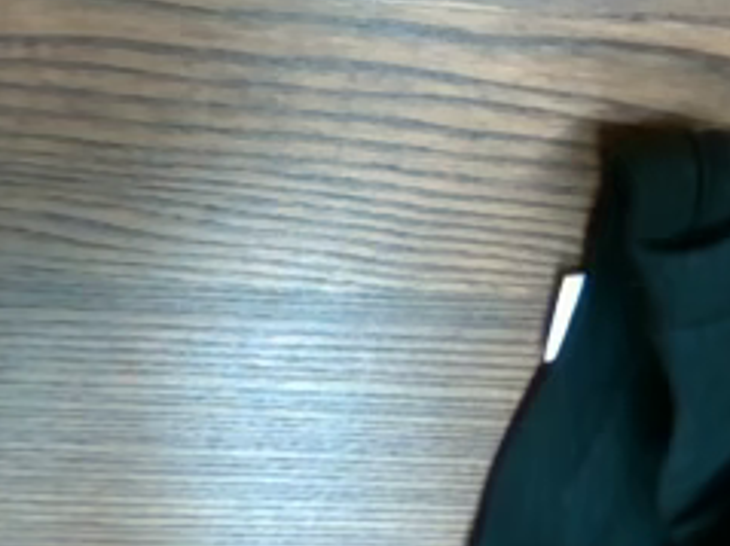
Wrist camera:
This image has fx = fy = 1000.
Please compare point [111, 93] and point [273, 346] and say which is nearer to the camera.
=> point [111, 93]
Please compare point [551, 401] and point [175, 102] and say which is nearer to the camera.
=> point [175, 102]
How far is point [83, 263] from me, looking through this camera? Report lengths in centimetres.
=> approx. 23.5 cm
what depth is point [661, 175] at
Report lengths in centimetres.
=> approx. 25.0 cm
